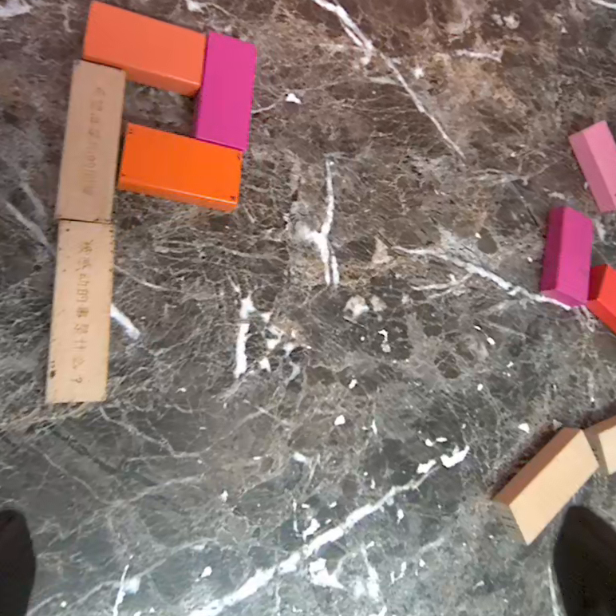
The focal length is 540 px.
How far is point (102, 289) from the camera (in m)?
0.24
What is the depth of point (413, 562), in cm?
29.4
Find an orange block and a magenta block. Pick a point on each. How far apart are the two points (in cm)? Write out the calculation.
Orange block: at (160, 52), depth ≈ 28.0 cm
Magenta block: at (224, 98), depth ≈ 28.9 cm
Difference across the image ≈ 3.8 cm
Depth difference = 28.9 - 28.0 = 0.9 cm
Straight-line distance = √(difference across the image² + depth difference²) = √(3.8² + 0.9²) = 3.9 cm
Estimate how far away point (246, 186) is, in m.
0.30
